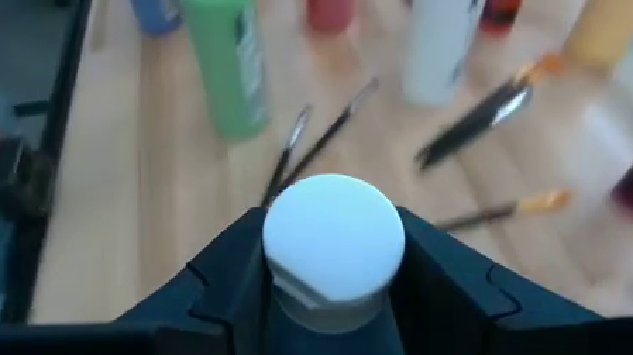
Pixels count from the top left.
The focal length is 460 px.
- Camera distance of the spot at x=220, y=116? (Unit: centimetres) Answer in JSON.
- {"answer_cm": 36.2}
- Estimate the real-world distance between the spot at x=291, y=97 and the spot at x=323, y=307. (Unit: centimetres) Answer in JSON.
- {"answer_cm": 34.4}
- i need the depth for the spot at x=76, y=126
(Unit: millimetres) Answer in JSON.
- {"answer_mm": 394}
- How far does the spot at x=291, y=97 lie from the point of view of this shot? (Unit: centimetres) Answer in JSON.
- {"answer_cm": 41.2}
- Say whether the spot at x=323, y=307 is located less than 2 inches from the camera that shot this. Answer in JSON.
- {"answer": false}
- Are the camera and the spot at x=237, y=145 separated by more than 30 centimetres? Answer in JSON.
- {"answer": true}
